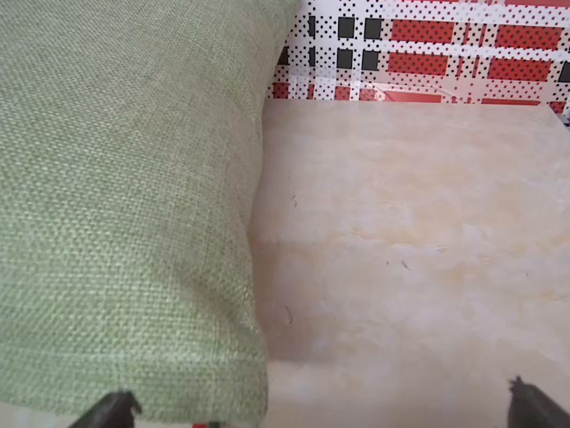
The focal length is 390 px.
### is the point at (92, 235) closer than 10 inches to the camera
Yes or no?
yes

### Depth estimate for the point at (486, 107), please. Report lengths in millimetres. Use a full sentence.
The camera sees the point at (486, 107) at a depth of 436 millimetres.

